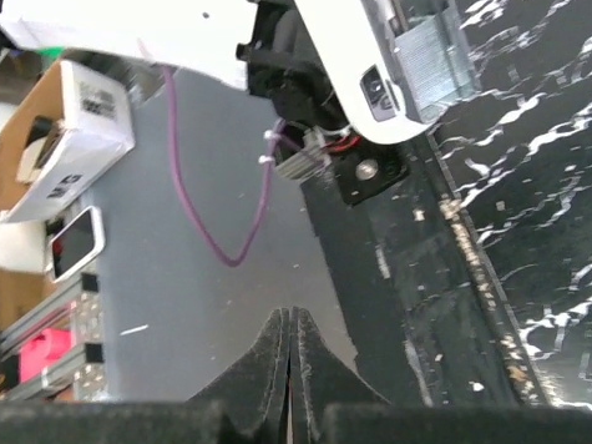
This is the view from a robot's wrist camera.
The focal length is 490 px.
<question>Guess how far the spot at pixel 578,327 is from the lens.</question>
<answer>It's about 32.8 centimetres away.</answer>
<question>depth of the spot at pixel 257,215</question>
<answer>The depth is 54.8 centimetres.</answer>
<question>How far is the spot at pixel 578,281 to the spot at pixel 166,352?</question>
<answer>~45.2 centimetres</answer>
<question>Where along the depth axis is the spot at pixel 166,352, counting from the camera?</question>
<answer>58.8 centimetres from the camera.</answer>
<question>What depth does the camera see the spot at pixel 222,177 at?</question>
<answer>About 60.2 centimetres.</answer>
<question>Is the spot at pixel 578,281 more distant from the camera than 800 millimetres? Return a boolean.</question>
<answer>False</answer>
